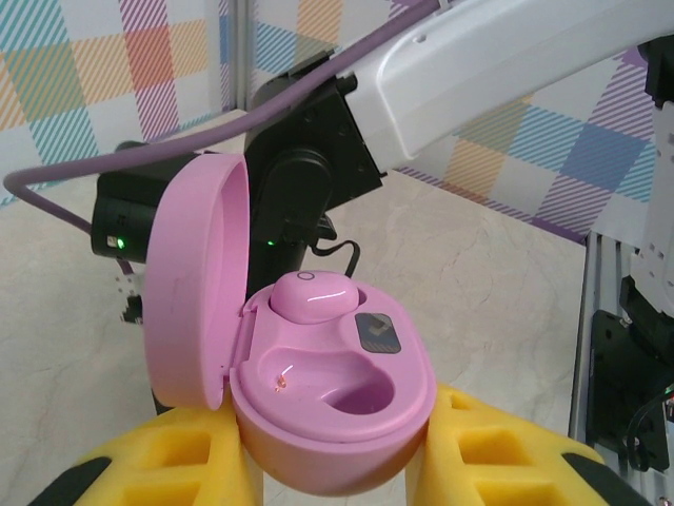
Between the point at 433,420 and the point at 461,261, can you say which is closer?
the point at 433,420

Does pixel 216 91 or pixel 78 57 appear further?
pixel 216 91

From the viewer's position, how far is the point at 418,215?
2.162ft

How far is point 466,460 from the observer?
0.228 ft

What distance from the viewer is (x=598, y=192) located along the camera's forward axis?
2.184 ft

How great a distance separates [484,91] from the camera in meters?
0.20

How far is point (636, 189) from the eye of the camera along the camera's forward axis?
63.8 centimetres

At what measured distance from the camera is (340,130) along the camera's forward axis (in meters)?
0.19

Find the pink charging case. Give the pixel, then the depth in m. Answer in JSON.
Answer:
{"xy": [337, 423], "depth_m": 0.067}

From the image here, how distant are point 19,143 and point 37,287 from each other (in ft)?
0.77

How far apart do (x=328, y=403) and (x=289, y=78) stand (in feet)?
0.62

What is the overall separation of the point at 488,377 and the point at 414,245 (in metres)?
0.22

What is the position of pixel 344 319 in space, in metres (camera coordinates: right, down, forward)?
(0.003, 0.015, 0.094)

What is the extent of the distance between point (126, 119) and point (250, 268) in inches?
22.49

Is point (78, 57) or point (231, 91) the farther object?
point (231, 91)

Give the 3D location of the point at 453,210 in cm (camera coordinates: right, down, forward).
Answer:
(20.3, -7.3, 68.5)

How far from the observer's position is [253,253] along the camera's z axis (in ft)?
0.80

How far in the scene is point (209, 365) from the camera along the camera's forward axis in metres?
0.08
